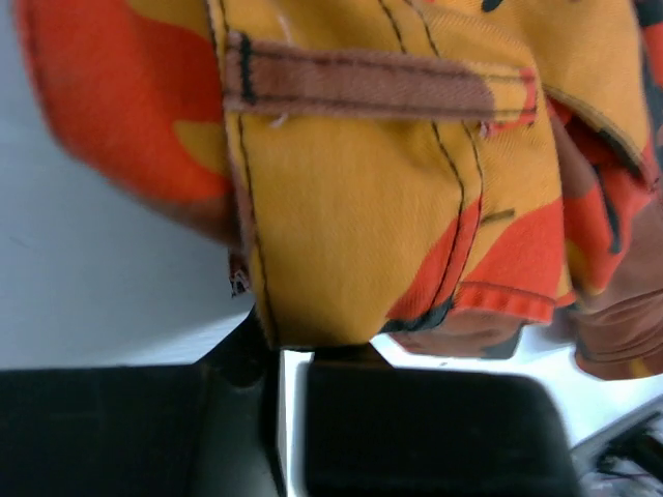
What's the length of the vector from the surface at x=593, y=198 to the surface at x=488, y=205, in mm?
68 millimetres
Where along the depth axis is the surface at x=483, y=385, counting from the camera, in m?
0.033 metres
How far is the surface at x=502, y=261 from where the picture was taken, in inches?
4.1 inches
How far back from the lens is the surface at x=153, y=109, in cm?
7.5 centimetres
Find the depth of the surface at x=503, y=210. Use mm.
98 millimetres
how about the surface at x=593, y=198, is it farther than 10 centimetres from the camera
yes
